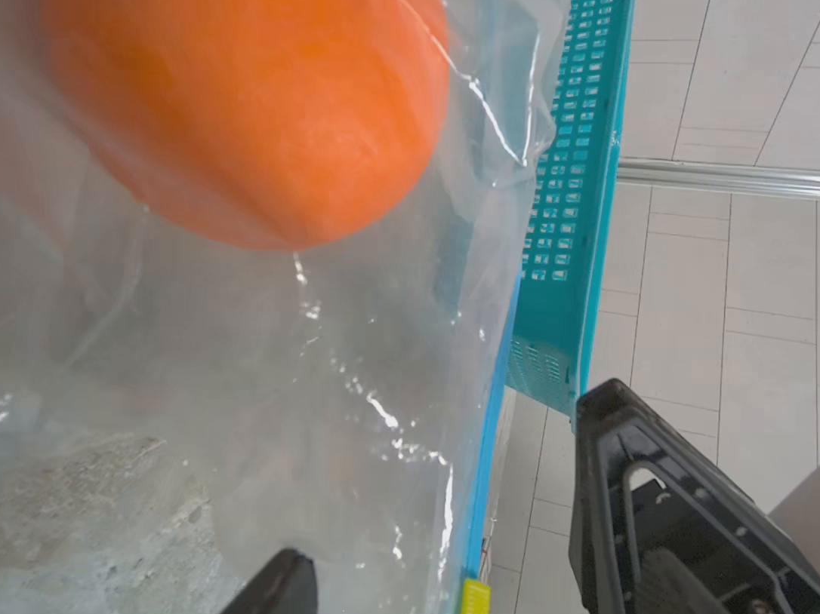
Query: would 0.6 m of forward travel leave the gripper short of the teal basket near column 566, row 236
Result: No.
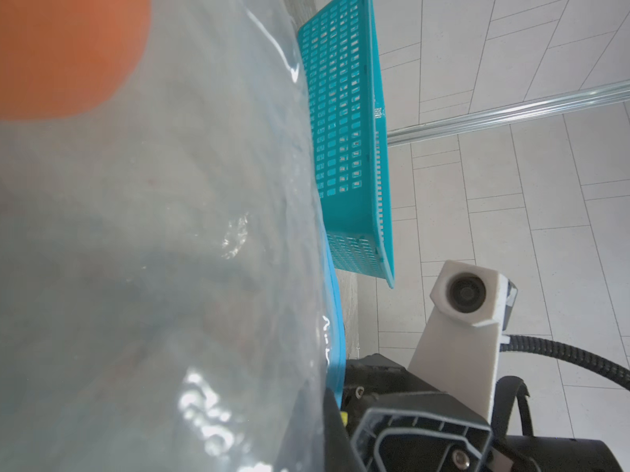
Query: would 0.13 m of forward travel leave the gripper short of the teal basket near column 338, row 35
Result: Yes.
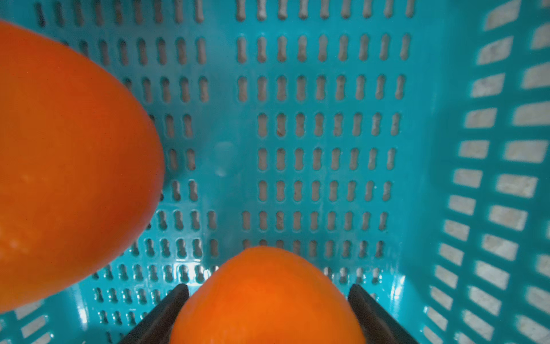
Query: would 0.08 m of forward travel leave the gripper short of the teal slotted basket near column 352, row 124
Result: No.
